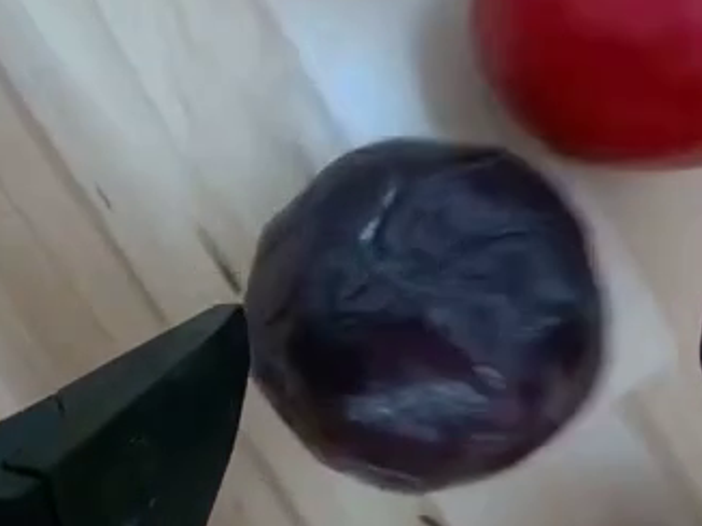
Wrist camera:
### If the gripper were directly over the dark purple round cabbage but should be over the red tomato near (657, 48), which way should it shift to correct the error, right or left?
a. right b. left
a

### Pulling a string tight with the dark purple round cabbage as the anchor and the red tomato near (657, 48) as the far end, which way does it stretch in the image, left or right?
a. right b. left
a

### Suppose the image is rotated 180 degrees. Which of the dark purple round cabbage or the red tomato near (657, 48) would end up nearer the bottom edge?
a. the red tomato b. the dark purple round cabbage
a

